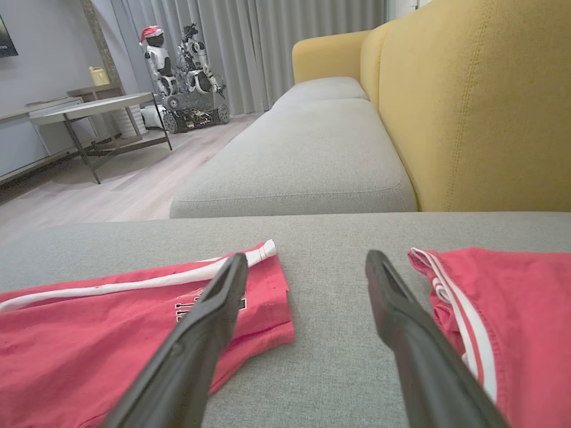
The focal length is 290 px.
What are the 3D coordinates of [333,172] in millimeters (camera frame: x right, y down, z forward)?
(105, -91, 644)

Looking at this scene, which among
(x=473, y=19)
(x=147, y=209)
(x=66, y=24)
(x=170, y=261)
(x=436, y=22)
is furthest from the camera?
(x=66, y=24)

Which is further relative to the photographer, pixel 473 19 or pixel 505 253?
pixel 473 19

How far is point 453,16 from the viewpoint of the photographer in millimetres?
478

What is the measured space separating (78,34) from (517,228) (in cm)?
381.7

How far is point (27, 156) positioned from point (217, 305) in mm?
2766

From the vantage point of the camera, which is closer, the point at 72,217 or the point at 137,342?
the point at 137,342

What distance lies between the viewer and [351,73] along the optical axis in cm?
258.0

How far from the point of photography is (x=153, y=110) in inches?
133.89

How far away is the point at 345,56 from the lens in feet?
8.330

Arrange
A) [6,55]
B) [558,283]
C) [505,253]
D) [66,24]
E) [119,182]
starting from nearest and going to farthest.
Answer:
[558,283] → [505,253] → [119,182] → [6,55] → [66,24]

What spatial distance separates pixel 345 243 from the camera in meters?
0.349

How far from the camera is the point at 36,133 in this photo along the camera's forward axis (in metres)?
2.215

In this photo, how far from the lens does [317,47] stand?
8.563ft

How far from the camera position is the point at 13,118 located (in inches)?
81.53

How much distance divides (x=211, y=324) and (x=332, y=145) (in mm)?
736

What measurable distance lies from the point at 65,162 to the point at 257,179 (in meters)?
2.847

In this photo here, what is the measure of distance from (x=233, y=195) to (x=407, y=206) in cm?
37.0

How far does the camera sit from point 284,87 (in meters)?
3.605

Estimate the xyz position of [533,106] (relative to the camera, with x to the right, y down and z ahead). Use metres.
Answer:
(0.363, -0.159, 0.412)

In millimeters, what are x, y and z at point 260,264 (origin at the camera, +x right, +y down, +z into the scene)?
(-25, 51, 298)

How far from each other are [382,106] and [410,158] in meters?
0.625

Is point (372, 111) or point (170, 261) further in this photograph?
point (372, 111)
